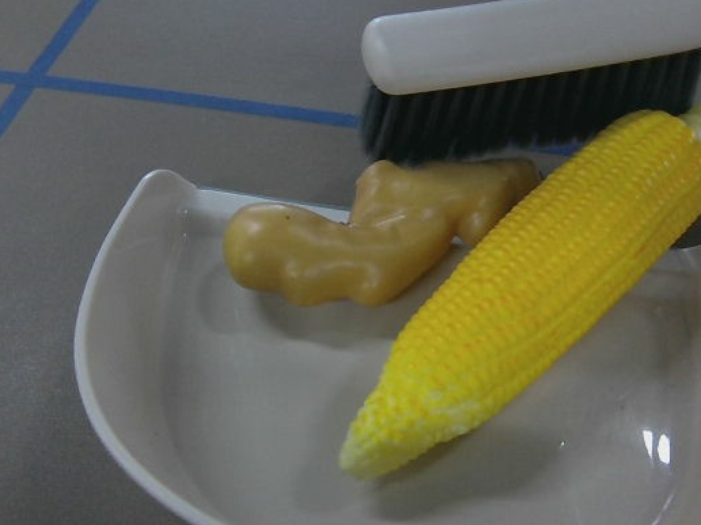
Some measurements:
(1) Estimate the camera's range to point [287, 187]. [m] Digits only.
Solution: 0.287
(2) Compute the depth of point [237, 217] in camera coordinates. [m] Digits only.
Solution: 0.232
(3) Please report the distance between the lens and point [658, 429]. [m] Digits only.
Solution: 0.221
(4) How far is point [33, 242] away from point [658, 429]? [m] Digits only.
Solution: 0.254
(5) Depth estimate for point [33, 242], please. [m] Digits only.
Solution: 0.264
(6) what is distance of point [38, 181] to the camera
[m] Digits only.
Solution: 0.286
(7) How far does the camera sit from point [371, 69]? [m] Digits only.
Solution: 0.219
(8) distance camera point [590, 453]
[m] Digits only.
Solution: 0.214
